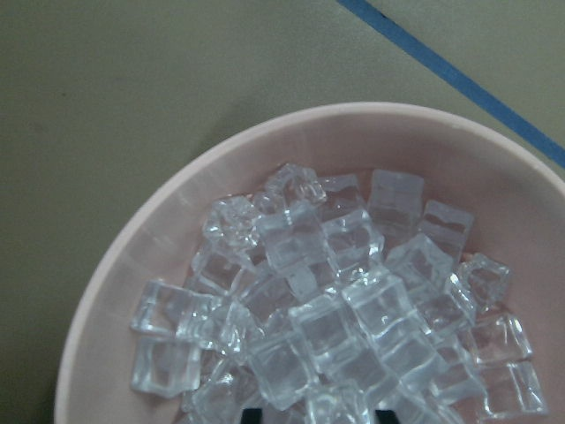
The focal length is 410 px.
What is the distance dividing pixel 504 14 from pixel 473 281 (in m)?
0.165

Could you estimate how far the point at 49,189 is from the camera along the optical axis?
0.698 feet

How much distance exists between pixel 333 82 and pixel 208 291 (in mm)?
134

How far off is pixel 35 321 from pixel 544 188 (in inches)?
9.53

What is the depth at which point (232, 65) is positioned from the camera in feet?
0.732

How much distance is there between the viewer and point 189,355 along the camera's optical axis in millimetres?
174

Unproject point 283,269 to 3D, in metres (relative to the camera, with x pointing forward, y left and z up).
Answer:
(0.176, 0.000, -0.025)

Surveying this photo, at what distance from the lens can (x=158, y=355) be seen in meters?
0.170

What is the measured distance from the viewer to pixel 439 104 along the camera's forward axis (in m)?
0.238

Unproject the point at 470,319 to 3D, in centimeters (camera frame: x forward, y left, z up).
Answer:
(18.7, -8.6, -5.0)

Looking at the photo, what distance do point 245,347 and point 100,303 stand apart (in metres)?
0.067

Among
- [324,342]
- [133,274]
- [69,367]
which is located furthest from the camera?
[324,342]

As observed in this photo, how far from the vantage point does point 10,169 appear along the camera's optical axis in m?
0.210

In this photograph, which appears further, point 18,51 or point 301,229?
point 18,51

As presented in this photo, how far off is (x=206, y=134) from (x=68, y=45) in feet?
0.277

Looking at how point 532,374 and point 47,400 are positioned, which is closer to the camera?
point 532,374

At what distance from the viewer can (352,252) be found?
179 mm

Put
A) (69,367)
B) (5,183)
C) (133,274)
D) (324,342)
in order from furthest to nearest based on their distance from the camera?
(5,183), (324,342), (133,274), (69,367)

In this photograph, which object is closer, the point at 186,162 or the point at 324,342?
the point at 324,342

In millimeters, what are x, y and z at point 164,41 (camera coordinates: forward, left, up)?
(219, 64, 90)

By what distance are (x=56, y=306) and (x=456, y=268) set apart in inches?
7.96

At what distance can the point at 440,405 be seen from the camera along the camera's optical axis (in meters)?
0.181

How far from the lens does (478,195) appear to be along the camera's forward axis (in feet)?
0.571
